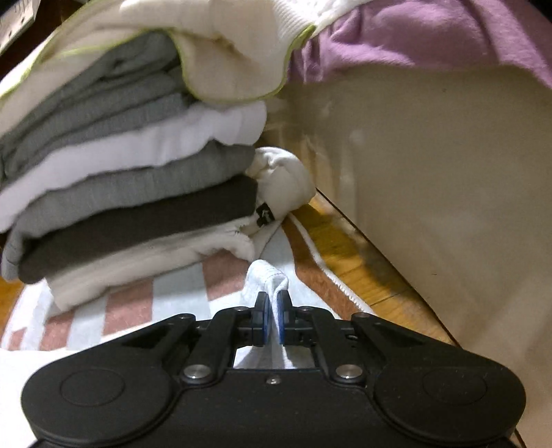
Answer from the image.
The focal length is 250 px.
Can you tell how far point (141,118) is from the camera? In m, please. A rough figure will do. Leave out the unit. 0.17
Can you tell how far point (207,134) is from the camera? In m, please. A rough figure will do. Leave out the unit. 0.20
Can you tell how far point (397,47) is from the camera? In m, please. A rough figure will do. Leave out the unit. 0.09
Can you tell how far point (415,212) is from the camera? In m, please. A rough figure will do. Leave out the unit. 0.16
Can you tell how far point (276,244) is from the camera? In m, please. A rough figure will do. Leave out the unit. 0.27
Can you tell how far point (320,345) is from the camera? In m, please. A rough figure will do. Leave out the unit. 0.07
